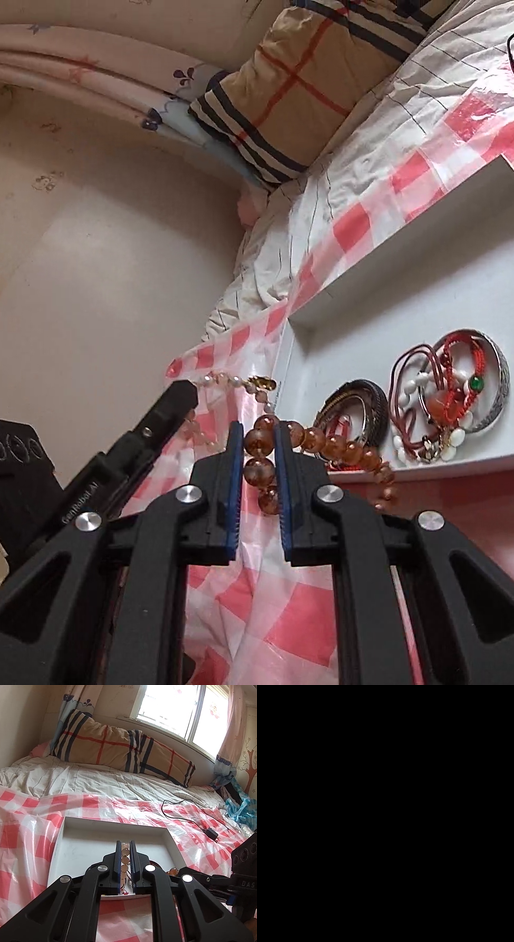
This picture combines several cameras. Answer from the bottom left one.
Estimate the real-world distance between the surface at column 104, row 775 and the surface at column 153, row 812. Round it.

38cm.

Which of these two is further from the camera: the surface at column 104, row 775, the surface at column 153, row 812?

The surface at column 104, row 775.

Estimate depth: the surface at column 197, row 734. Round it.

101cm.

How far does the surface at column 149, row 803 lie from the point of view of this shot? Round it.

54cm.

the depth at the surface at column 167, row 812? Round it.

54cm.

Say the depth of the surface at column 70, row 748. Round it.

65cm.

